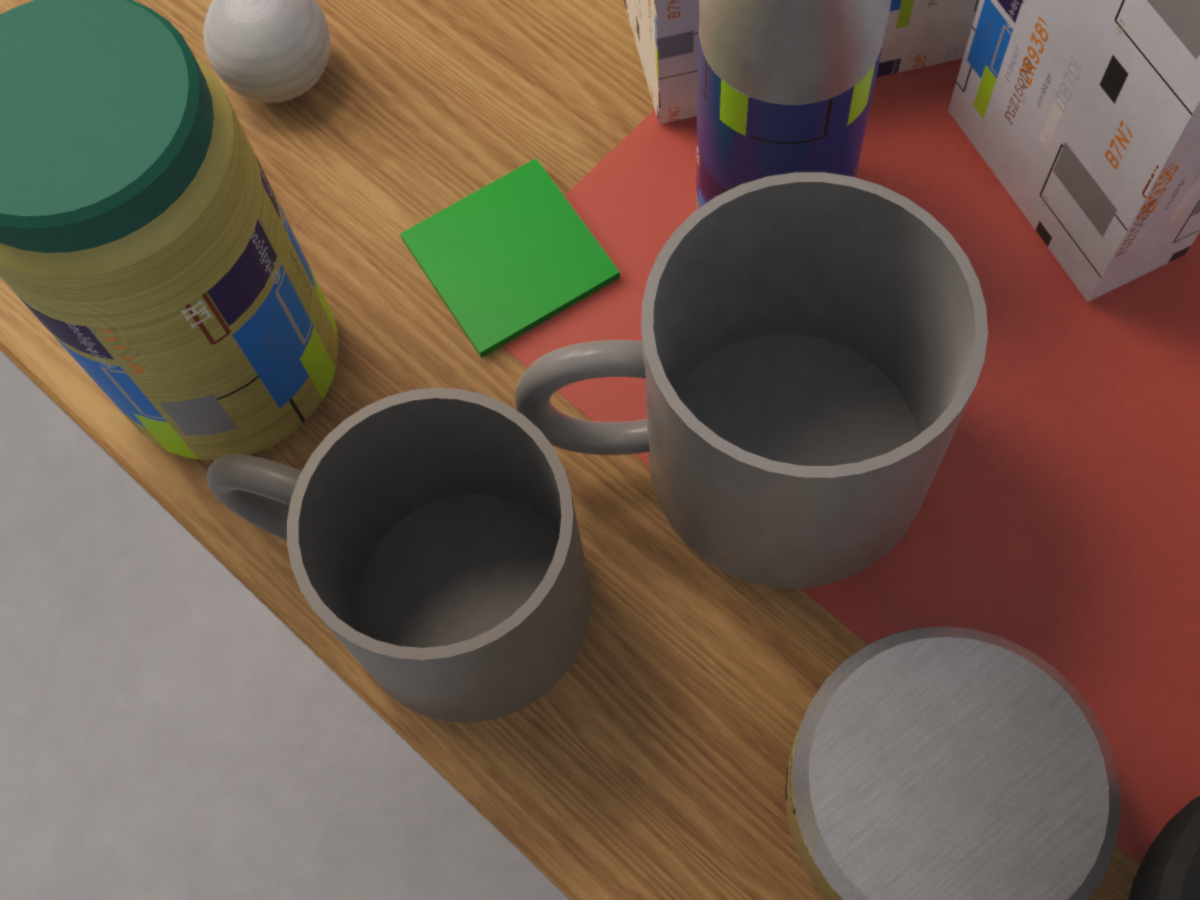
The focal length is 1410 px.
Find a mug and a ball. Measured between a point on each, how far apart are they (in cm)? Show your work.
Mug: pixel (789, 374), depth: about 44.7 cm
Ball: pixel (267, 46), depth: about 46.8 cm
Gap across the image: about 20.3 cm
Depth gap = 46.8 - 44.7 = 2.1 cm
Distance = sqrt(gap across the image^2 + depth gap^2) = sqrt(20.3^2 + 2.1^2) = 20.4 cm
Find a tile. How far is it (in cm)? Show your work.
Position in the image: (509, 257)
Edge pixels: (440, 296), (578, 216)
Span in the image = sqrt((578 - 440)^2 + (296 - 216)^2) = 160 px
Actual span: about 5.4 cm
Depth = focal length * actual span / span in the image = 1410 * 5.4 / 160 = 47.6 cm
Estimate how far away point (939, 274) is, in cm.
37.4
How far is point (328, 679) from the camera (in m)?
1.19
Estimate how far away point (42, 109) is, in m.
0.33
